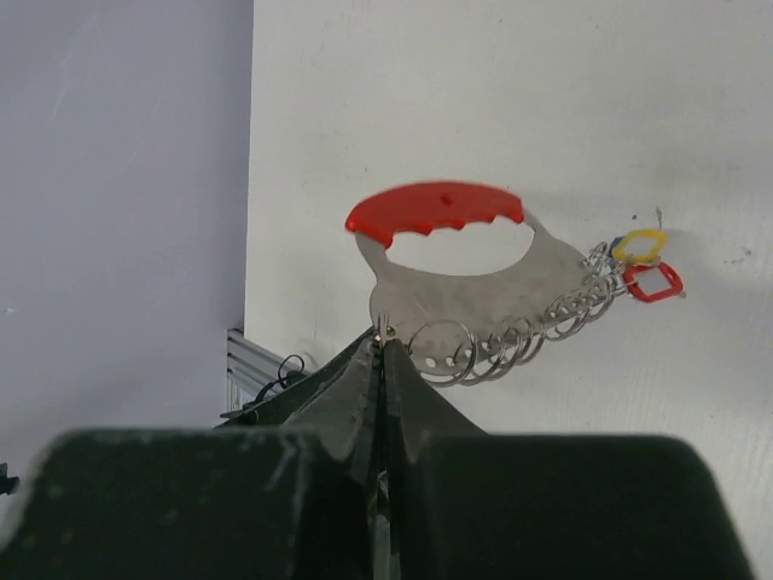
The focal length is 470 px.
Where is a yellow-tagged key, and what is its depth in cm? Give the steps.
Position in the image: (640, 247)
Endpoints: (639, 230), (639, 262)
Size in pixels = 262 - 230 = 32 px
Real size: about 2.3 cm
Distance = focal length * real size / size in pixels = 470 * 2.3 / 32 = 33.8 cm
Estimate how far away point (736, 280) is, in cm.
29.4
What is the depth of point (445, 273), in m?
0.466
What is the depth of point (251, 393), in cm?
78.8
